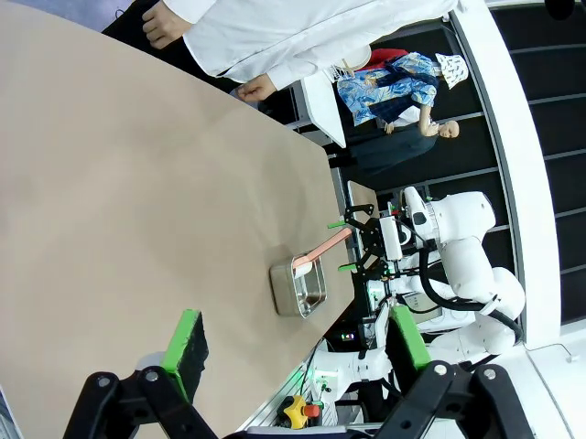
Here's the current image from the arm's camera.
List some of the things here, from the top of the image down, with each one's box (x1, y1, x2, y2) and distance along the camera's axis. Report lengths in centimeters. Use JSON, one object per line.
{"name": "white table", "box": [0, 1, 353, 438], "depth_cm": 38.2}
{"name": "white table", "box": [288, 70, 346, 148], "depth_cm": 133.0}
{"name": "pink handled spatula", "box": [292, 228, 352, 279], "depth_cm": 70.0}
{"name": "metal container", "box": [270, 256, 327, 318], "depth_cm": 77.1}

